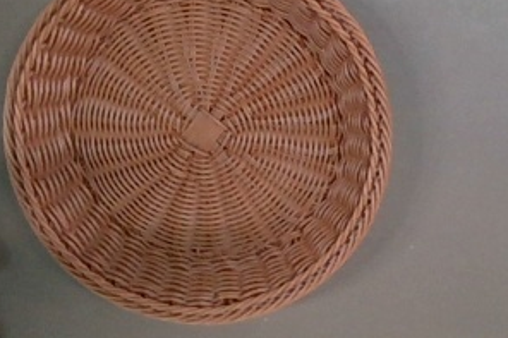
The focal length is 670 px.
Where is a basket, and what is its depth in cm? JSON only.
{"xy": [199, 119], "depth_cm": 54.1}
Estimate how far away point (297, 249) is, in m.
0.539
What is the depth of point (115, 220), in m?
0.551
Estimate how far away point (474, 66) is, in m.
0.549
